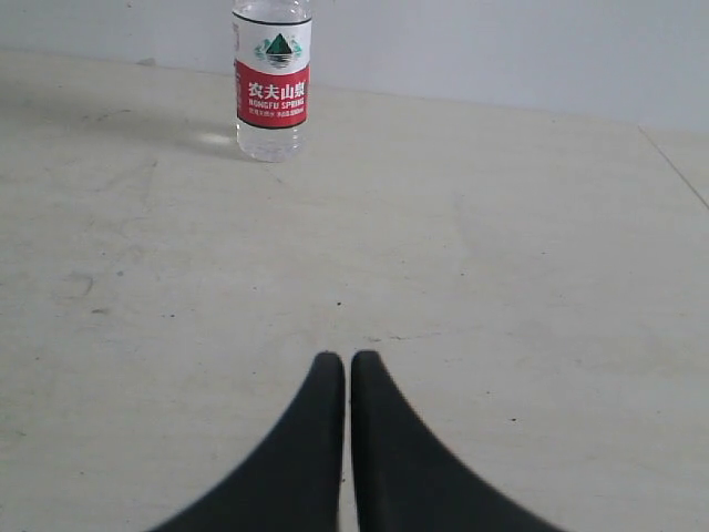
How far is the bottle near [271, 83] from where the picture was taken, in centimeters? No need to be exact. Estimated at 45 cm.
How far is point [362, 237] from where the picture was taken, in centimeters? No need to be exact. Estimated at 43 cm.
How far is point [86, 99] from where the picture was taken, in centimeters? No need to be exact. Estimated at 56 cm.
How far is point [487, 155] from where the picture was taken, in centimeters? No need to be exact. Estimated at 56 cm.
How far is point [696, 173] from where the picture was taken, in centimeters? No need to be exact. Estimated at 58 cm.
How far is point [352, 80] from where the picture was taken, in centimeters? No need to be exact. Estimated at 65 cm.
